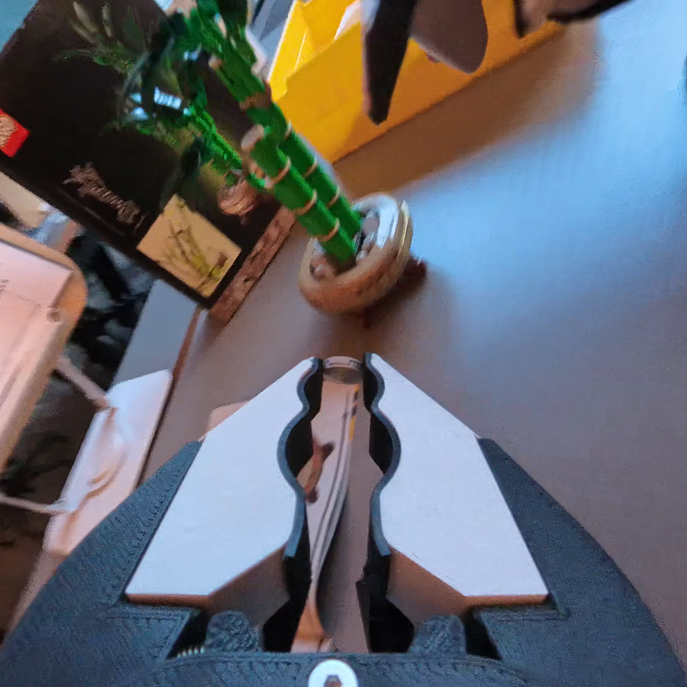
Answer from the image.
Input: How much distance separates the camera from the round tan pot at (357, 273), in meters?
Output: Roughly 0.303m.
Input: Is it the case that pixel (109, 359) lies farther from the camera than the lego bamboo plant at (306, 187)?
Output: Yes.
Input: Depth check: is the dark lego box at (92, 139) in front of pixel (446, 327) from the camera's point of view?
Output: No.
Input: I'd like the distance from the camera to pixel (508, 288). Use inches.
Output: Roughly 11.3in.
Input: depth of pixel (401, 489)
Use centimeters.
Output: Roughly 7.9cm.
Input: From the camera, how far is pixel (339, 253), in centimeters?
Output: Roughly 31.4cm.
